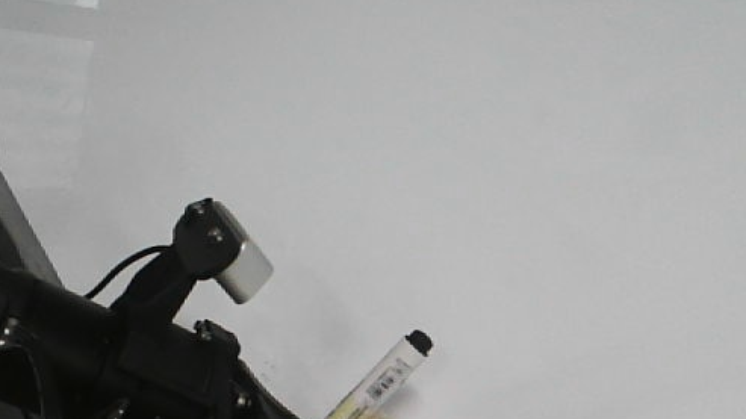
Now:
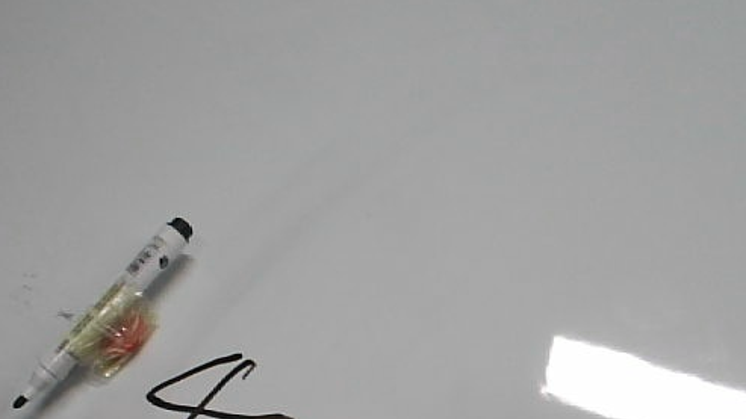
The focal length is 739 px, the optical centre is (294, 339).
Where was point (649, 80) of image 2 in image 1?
out of view
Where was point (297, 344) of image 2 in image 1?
out of view
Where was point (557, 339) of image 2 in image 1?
out of view
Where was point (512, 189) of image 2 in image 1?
out of view
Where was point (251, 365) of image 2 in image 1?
out of view
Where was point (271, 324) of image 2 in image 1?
out of view
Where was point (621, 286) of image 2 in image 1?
out of view
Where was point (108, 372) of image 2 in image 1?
out of view
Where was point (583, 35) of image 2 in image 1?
out of view
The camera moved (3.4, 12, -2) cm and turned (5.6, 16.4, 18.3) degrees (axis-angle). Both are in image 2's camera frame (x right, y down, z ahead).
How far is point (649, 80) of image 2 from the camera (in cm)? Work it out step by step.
In image 1: out of view, so can't triangulate
Depth ≈ 39.1 cm
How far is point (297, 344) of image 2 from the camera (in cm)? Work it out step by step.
In image 1: out of view, so can't triangulate
Depth ≈ 37.8 cm
